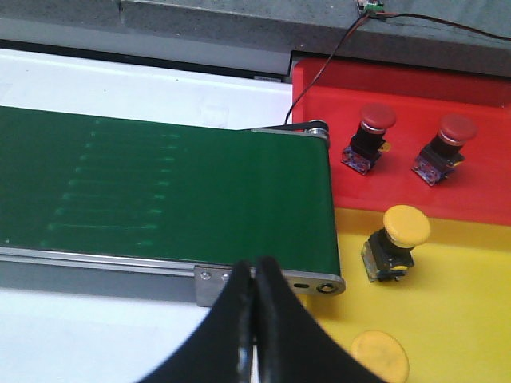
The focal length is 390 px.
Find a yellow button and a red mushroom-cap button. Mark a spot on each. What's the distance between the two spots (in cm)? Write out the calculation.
Yellow button: at (407, 225), depth ≈ 31.9 cm
Red mushroom-cap button: at (378, 116), depth ≈ 40.6 cm
Gap across the image ≈ 10.3 cm
Depth gap = 40.6 − 31.9 = 8.7 cm
Distance = √(gap across the image² + depth gap²) = √(10.3² + 8.7²) = 13.5 cm
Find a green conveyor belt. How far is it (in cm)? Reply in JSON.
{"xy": [93, 185], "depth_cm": 32.9}
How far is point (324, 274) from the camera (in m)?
0.294
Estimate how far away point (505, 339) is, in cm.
34.1
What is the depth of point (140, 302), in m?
0.340
